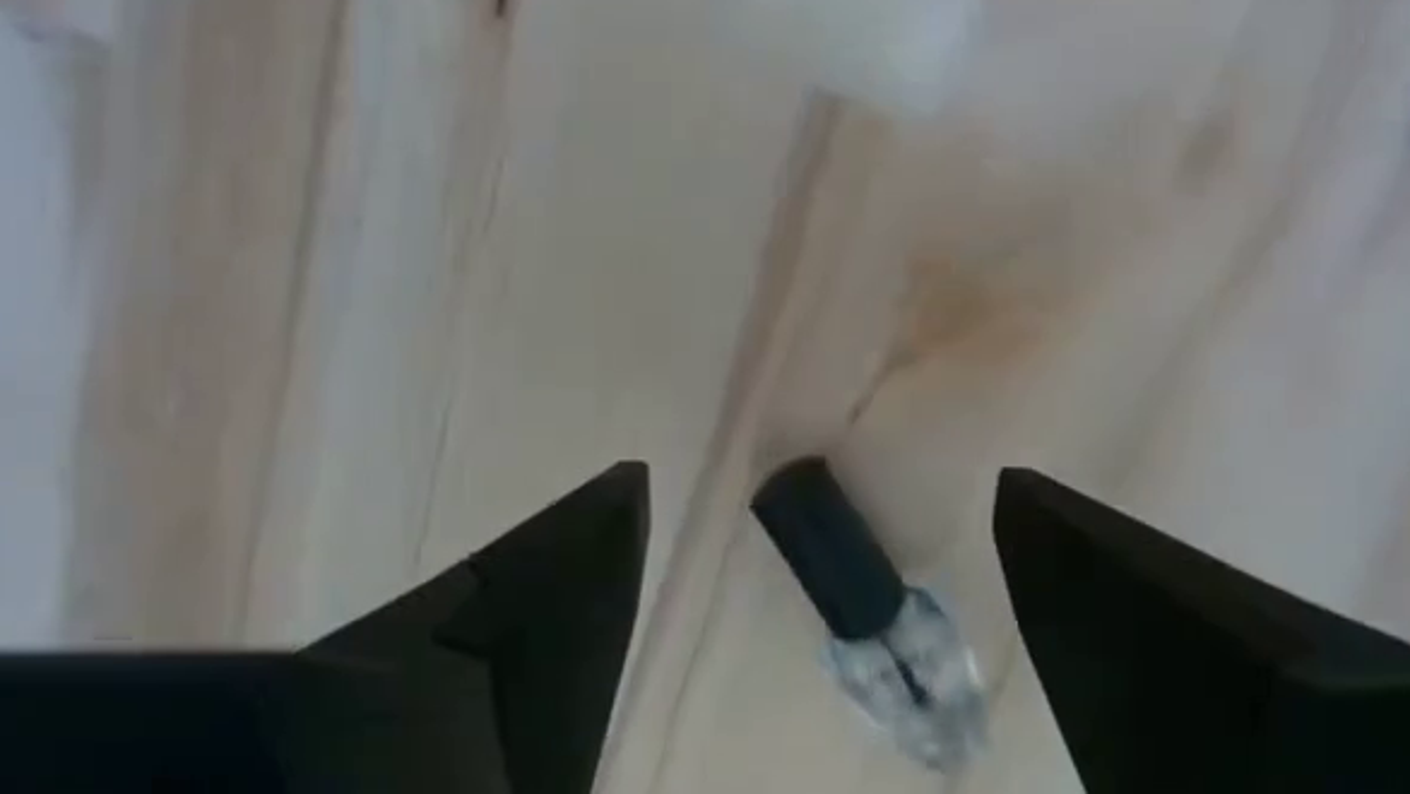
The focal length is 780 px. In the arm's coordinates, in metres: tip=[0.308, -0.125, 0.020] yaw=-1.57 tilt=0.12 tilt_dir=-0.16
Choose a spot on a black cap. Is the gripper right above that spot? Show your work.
Black cap: at (809, 518)
Going straight down, the gripper lands at: (802, 420)
Gap right in the picture: about 0.001 m
Gap up in the picture: about -0.016 m
Picture right, in the arm's axes = (cos(yaw), sin(yaw)) = (cos(-1.57), sin(-1.57)) = (0.001, -1.000)
Picture up, in the arm's axes = (-sin(yaw), cos(yaw)) = (1.000, 0.001)
Move = gap right * picture right + gap up * picture up = 0.001 * (0.001, -1.000) + (-0.016) * (1.000, 0.001) = (-0.016, -0.001) m
Target = tip + move = (0.308, -0.125) + (-0.016, -0.001) = (0.292, -0.126) m
Distance to move = sqrt((-0.016)^2 + (-0.001)^2) = 0.016 m
Lined up (within 0.02 m)? 0.016 < 0.02, so yes
